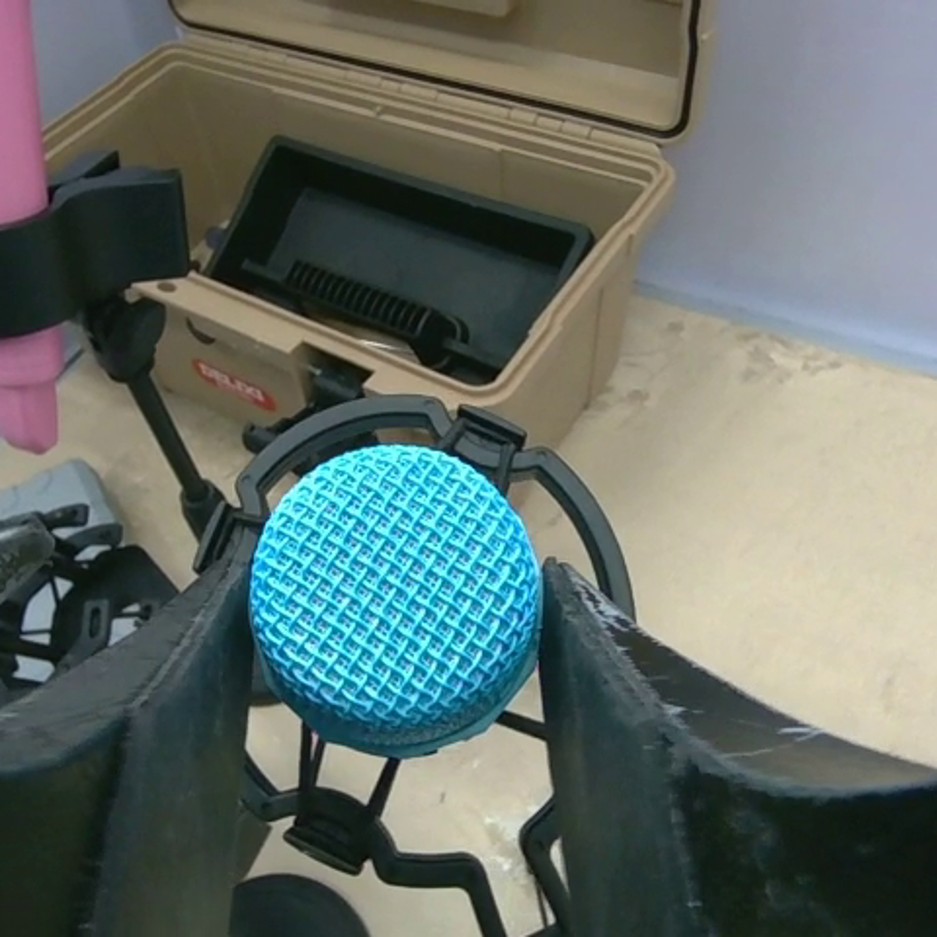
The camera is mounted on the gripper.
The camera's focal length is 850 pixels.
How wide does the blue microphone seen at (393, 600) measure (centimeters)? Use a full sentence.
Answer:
A grasp on the blue microphone seen at (393, 600) requires a jaw opening of about 4.2 cm.
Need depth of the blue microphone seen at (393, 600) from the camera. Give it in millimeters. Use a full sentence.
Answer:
The distance from the camera to the blue microphone seen at (393, 600) is 121 mm.
